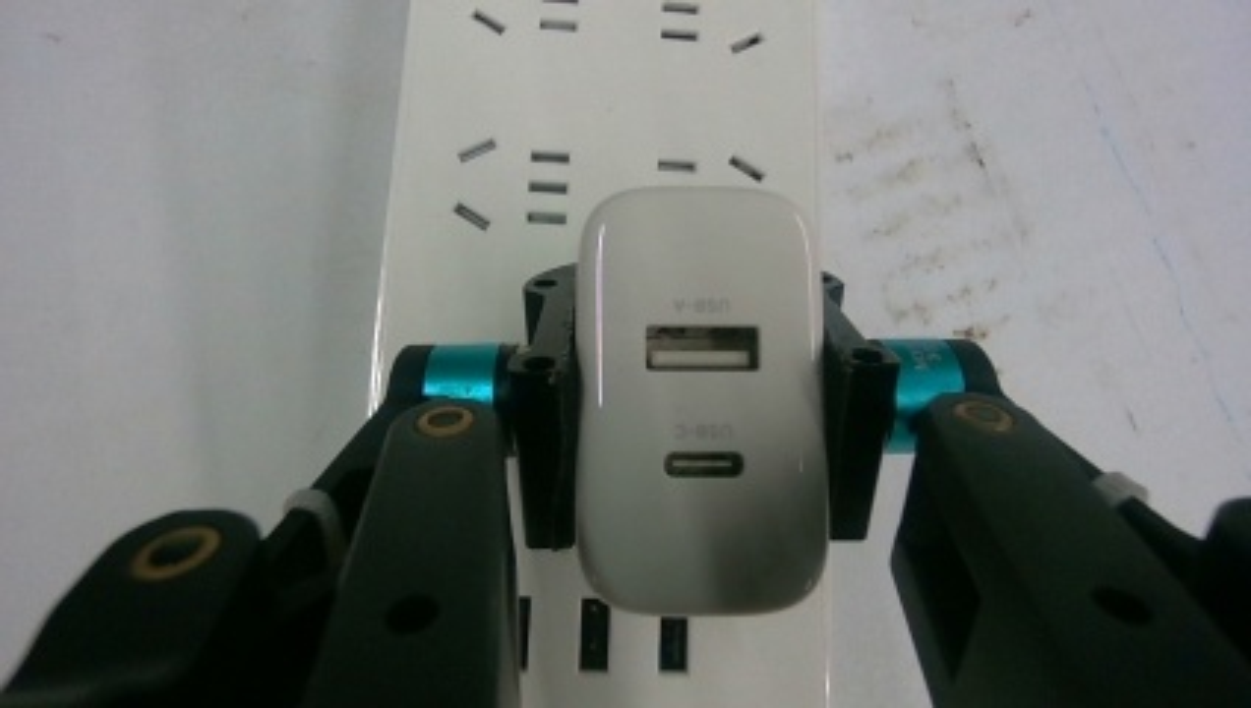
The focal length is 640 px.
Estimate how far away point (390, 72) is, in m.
0.158
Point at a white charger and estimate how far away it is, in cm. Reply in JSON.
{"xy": [700, 443], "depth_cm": 8.8}
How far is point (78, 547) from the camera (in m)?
0.135
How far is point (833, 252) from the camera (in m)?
0.160
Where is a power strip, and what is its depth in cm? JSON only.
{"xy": [576, 101], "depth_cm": 12.9}
